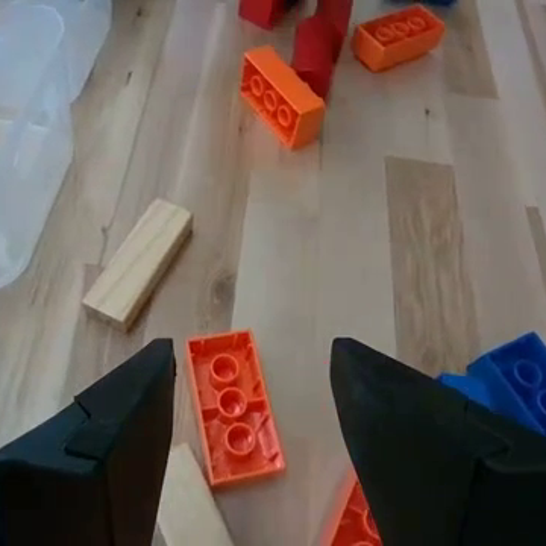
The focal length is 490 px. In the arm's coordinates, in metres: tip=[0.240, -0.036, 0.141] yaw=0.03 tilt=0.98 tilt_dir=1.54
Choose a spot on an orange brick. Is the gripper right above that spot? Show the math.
Orange brick: pixel (232, 408)
Spot straight below the gripper: (205, 495)
Offset right in the picture ≈ 0.011 m
Offset up in the picture ≈ 0.034 m
Picture right, in the arm's axes = (cos(yaw), sin(yaw)) = (cos(0.03), sin(0.03)) = (1.000, 0.030)
Picture up, in the arm's axes = (-sin(yaw), cos(yaw)) = (-0.030, 1.000)
Move = offset right × picture right + offset up × picture up = 0.011 × (1.000, 0.030) + 0.034 × (-0.030, 1.000) = (0.010, 0.034) m
Goal = tip + move = (0.240, -0.036) + (0.010, 0.034) = (0.250, -0.002) m
Length of the move = √(0.010² + 0.034²) = 0.035 m
Lined up (within 0.02 m)? 0.035 ≥ 0.02, so no
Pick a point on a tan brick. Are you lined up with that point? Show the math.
Tan brick: pixel (138, 261)
Spot straight below the gripper: (205, 495)
Offset right in the picture ≈ -0.037 m
Offset up in the picture ≈ 0.111 m
Picture right, in the arm's axes = (cos(yaw), sin(yaw)) = (cos(0.03), sin(0.03)) = (1.000, 0.030)
Picture up, in the arm's axes = (-sin(yaw), cos(yaw)) = (-0.030, 1.000)
Move = offset right × picture right + offset up × picture up = -0.037 × (1.000, 0.030) + 0.111 × (-0.030, 1.000) = (-0.040, 0.110) m
Goal = tip + move = (0.240, -0.036) + (-0.040, 0.110) = (0.200, 0.074) m
Length of the move = √((-0.040)² + 0.110²) = 0.117 m
Lined up (within 0.02 m)? 0.117 ≥ 0.02, so no
